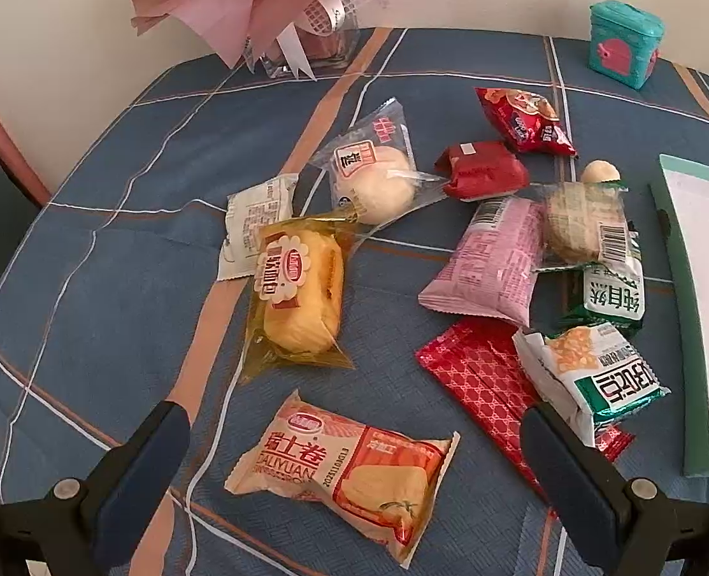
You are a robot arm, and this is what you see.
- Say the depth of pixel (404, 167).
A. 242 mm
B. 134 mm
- A
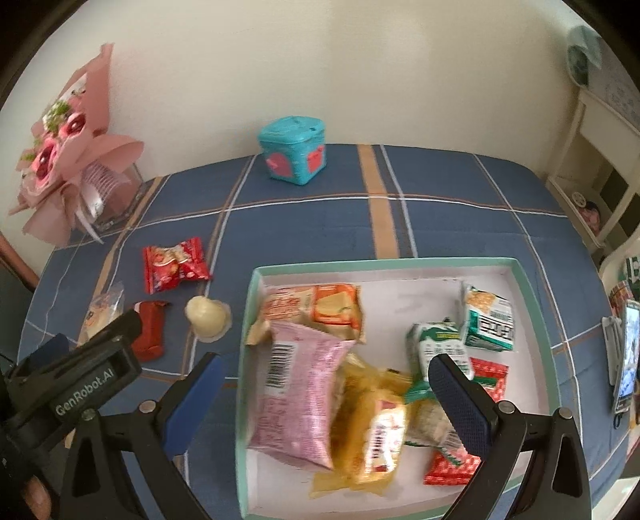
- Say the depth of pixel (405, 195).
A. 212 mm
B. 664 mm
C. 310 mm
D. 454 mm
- C
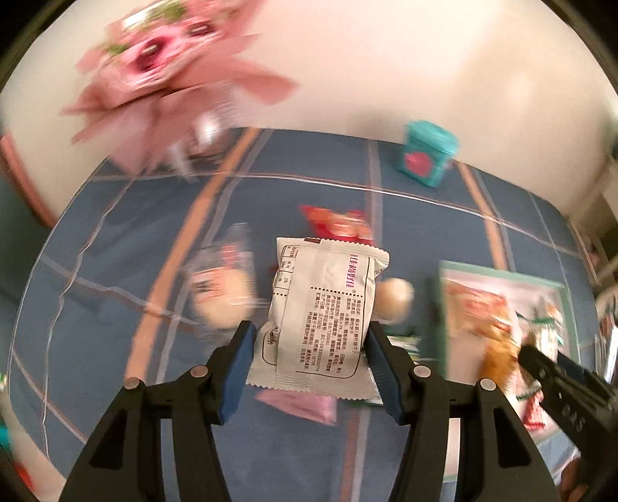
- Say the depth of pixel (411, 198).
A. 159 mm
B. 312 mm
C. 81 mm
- B
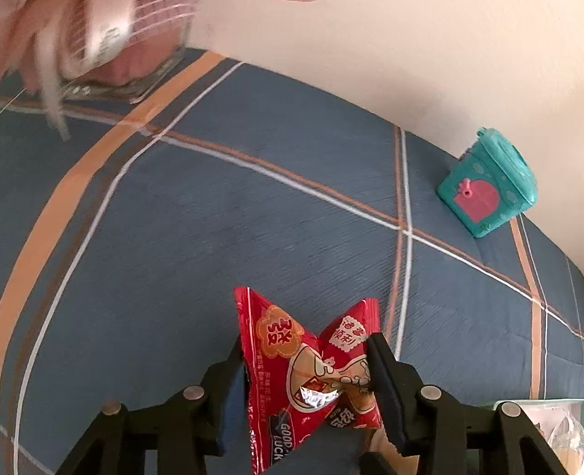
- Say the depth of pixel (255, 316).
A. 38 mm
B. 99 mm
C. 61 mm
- B
